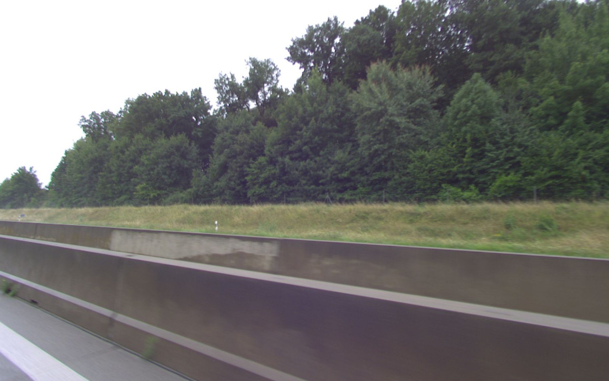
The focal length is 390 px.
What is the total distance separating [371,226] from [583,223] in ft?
39.5

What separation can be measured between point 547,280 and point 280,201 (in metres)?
44.4

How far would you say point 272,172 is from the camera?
47888mm

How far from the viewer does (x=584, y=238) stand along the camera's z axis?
67.9 ft

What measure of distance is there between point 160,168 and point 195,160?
6.32m

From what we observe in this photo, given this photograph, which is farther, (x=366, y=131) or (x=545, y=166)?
(x=366, y=131)

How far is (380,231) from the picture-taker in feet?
91.0

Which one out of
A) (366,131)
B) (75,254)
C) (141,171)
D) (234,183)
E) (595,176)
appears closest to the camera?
(75,254)

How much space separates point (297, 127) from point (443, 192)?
19.5 m

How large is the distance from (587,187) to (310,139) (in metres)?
25.9

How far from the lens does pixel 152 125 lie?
77672 millimetres

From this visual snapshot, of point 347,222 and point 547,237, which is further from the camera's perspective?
point 347,222

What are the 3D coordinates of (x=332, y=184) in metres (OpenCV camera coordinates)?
(2.94, -0.58, 42.16)

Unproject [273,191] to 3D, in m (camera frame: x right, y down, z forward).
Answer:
(-3.98, 0.11, 48.77)

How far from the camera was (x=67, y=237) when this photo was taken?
12.0m

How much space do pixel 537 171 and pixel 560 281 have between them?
105 ft

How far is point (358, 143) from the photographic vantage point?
1796 inches

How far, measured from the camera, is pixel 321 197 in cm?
4310

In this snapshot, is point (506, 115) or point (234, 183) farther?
point (234, 183)

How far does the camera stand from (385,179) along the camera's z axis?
4033 cm

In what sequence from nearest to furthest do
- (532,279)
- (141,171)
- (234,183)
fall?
(532,279) → (234,183) → (141,171)

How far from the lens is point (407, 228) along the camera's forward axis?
26948 mm

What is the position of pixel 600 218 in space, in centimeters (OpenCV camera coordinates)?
(1596, 150, 2246)
